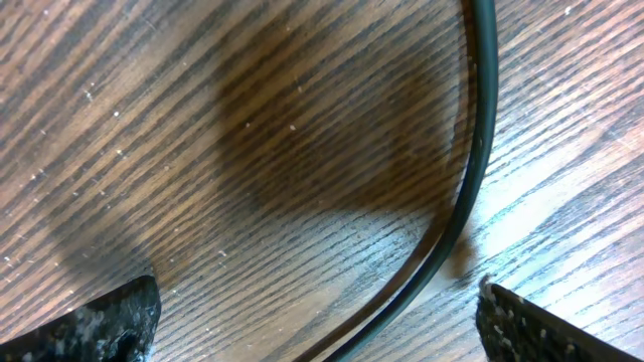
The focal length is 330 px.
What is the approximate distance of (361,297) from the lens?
0.10 metres

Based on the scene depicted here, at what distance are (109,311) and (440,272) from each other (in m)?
0.09

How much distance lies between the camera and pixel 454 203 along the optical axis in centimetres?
8.8

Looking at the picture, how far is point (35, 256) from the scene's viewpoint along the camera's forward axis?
0.302 ft

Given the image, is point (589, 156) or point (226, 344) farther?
point (226, 344)

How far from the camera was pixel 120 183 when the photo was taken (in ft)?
0.27

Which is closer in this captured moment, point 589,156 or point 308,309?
point 589,156

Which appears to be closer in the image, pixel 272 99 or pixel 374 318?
pixel 272 99

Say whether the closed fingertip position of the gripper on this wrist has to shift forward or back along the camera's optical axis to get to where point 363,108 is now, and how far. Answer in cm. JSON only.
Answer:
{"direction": "back", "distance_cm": 2.0}

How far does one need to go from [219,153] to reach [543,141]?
80 millimetres

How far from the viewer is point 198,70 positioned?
2.77 inches

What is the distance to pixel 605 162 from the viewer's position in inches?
3.29

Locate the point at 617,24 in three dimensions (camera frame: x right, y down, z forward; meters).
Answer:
(0.062, -0.033, 0.068)

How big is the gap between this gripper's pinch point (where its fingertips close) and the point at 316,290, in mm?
6

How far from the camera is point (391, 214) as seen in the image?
3.50 inches

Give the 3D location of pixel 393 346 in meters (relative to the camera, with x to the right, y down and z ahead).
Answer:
(0.025, 0.058, 0.115)

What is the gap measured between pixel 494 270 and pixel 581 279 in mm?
29

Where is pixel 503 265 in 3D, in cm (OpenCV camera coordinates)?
(5.5, 2.6, 9.9)

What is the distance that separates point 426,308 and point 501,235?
0.111ft

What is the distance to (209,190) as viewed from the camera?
0.275 ft

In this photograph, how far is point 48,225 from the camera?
0.09 m

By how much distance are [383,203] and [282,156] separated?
0.097ft

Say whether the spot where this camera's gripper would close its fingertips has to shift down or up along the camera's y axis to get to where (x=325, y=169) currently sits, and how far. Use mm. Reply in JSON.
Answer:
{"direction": "up", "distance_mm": 37}

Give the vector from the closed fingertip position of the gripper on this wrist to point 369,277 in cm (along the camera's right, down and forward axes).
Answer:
(1.5, -0.5, 0.4)
